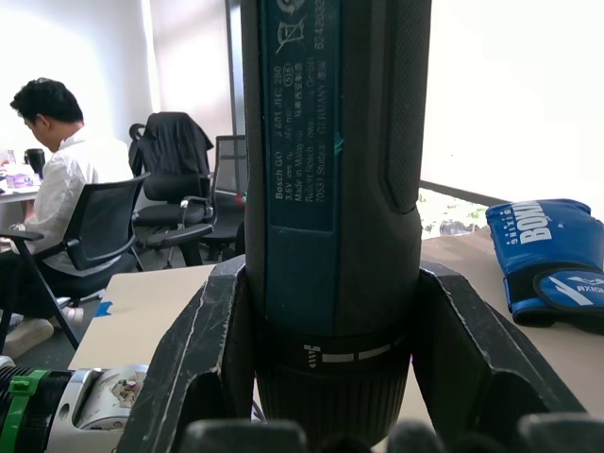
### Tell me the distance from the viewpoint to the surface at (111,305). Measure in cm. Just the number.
50.6

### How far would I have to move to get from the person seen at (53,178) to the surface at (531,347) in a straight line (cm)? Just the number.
171.0

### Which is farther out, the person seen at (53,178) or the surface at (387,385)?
person seen at (53,178)

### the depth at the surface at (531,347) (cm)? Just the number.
6.1

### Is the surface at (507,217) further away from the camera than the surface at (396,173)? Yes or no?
yes

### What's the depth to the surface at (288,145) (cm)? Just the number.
6.3

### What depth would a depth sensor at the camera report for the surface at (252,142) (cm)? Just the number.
6.6

